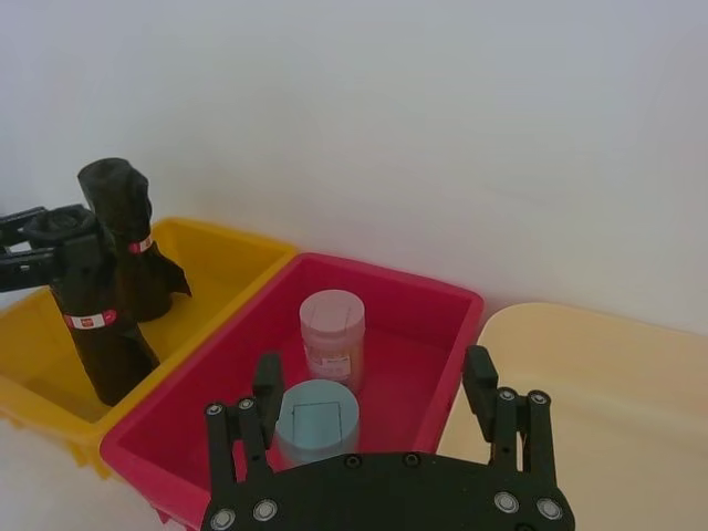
[request] Which one is more in the foreground, pixel <99, 95> or pixel <625, 189>? Reply in plain English.
[reply] Pixel <625, 189>, it seems.
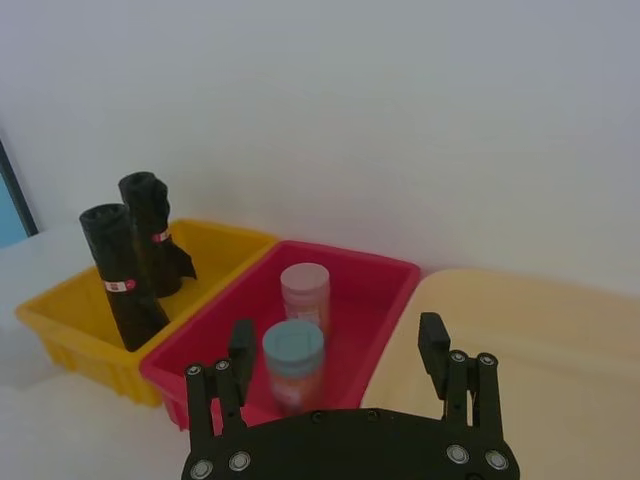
[request] Which one is more in the foreground, pixel <203, 187> or pixel <33, 460>? Reply in plain English.
[reply] Pixel <33, 460>, it seems.
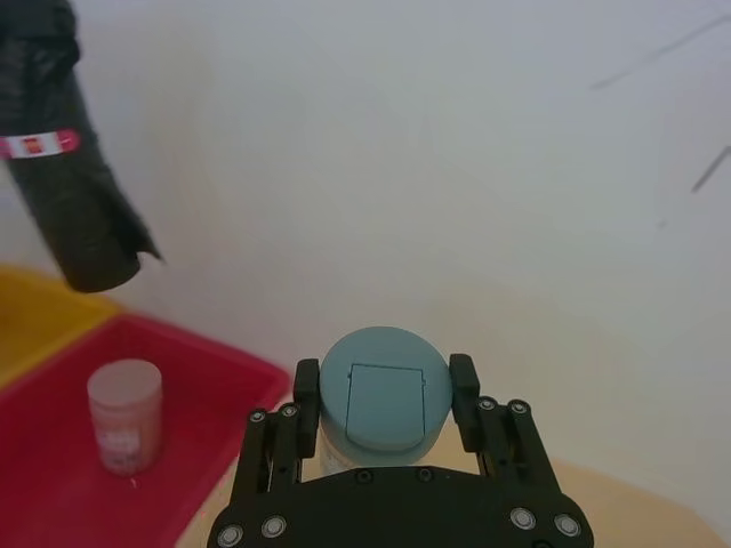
[request] Which one is more in the foreground, pixel <637, 198> or pixel <532, 522>? Reply in plain English.
[reply] Pixel <532, 522>, it seems.
